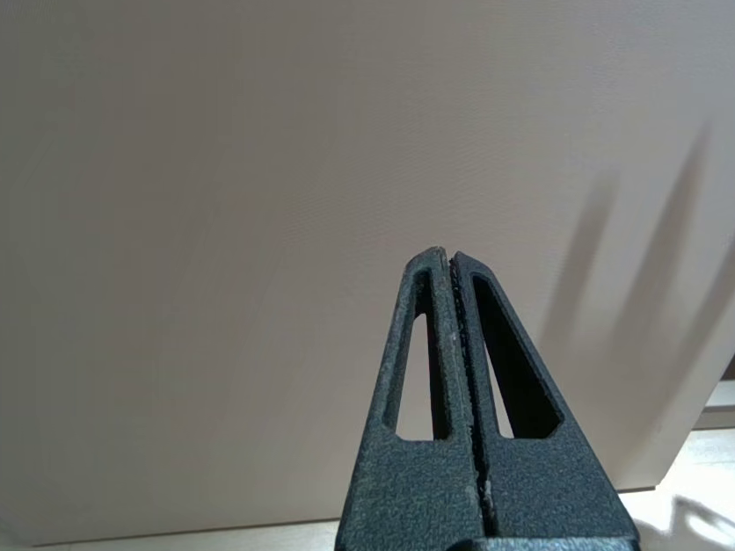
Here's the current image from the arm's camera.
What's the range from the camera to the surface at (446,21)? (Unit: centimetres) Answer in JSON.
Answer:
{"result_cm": 40.1}
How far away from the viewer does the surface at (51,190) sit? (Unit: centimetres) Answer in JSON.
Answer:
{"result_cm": 46.4}
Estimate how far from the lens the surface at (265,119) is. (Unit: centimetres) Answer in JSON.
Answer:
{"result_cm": 43.7}
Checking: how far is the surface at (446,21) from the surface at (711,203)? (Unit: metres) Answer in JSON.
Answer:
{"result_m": 0.312}
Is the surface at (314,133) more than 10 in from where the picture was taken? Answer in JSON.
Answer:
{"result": true}
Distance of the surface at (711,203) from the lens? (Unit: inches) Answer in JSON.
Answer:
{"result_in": 20.3}
